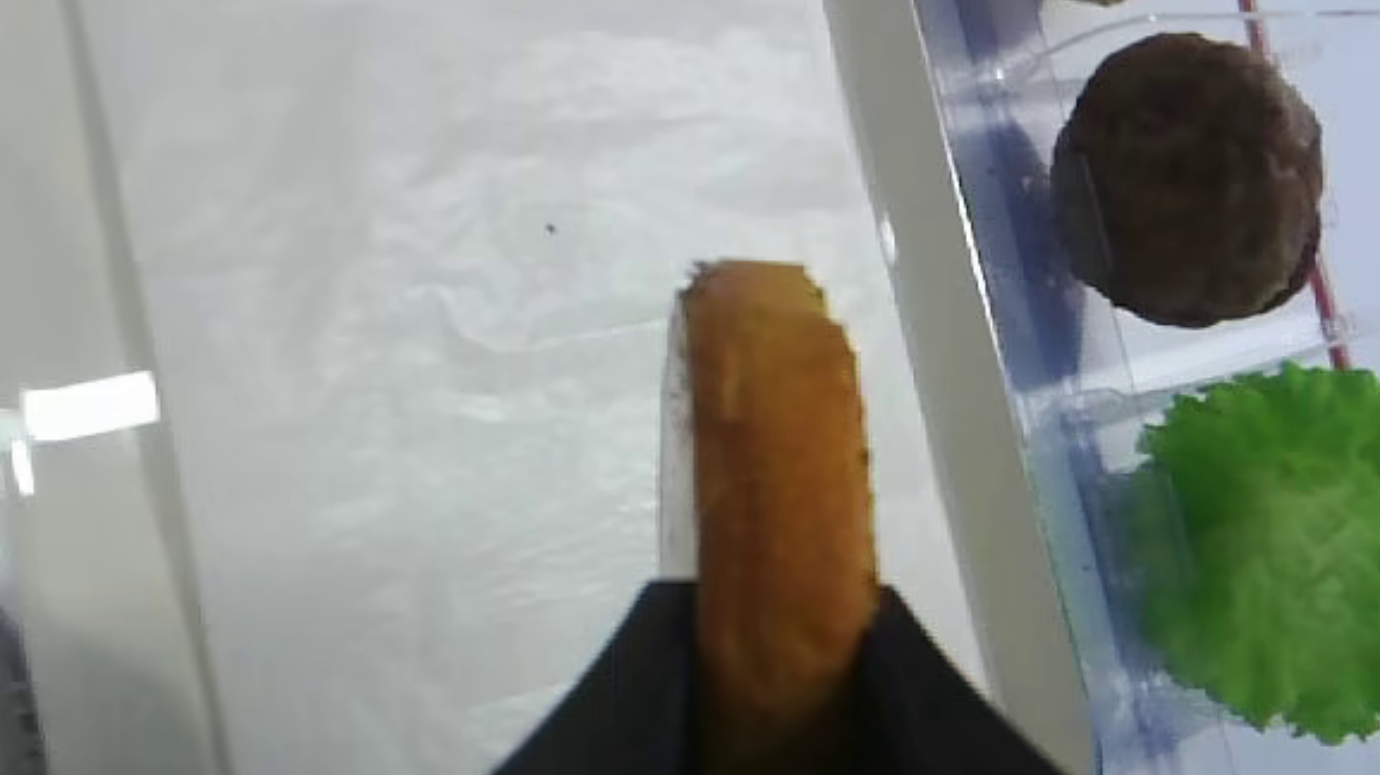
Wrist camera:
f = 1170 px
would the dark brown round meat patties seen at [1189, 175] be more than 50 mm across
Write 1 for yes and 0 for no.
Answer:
1
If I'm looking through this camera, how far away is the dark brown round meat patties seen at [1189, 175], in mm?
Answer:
340 mm
